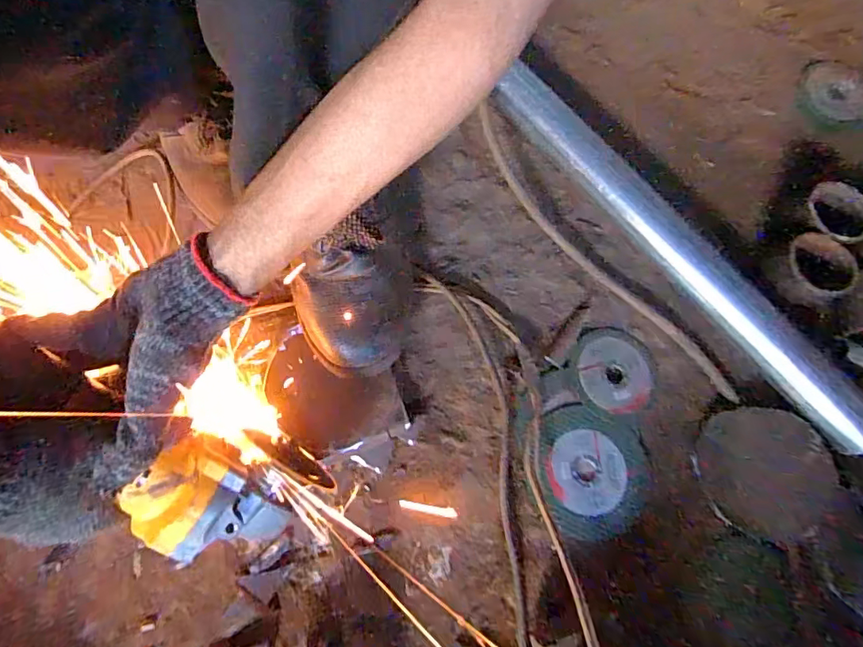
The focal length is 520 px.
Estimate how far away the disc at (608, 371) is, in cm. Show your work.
Endpoints: (613, 328), (613, 414)
Physical span ≈ 7.8 cm
Span in the image = 414 - 328 = 86 px
Depth = focal length * physical span / span in the image = 520 * 7.8 / 86 = 47.2 cm
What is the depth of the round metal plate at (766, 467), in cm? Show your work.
Endpoints: (696, 476), (840, 476)
Physical span ≈ 12.2 cm
Span in the image = 840 - 696 = 144 px
Depth = focal length * physical span / span in the image = 520 * 12.2 / 144 = 44.1 cm
